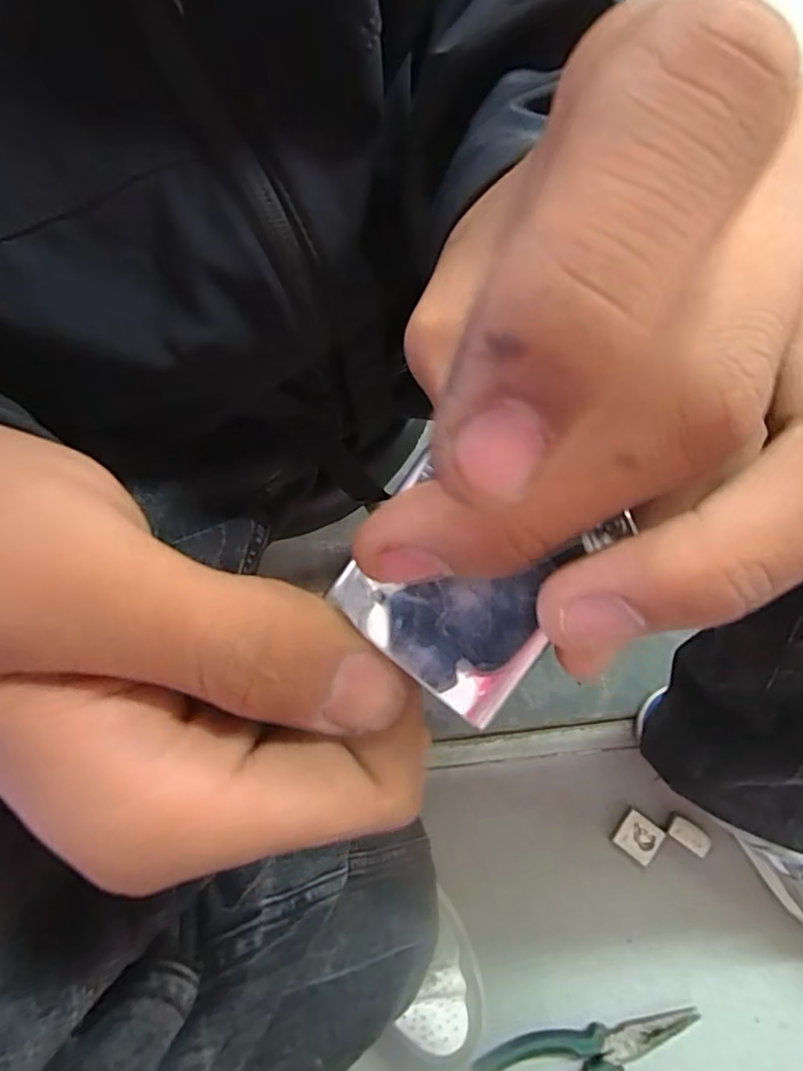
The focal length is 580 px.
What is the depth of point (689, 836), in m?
0.53
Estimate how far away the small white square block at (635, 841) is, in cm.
54.2
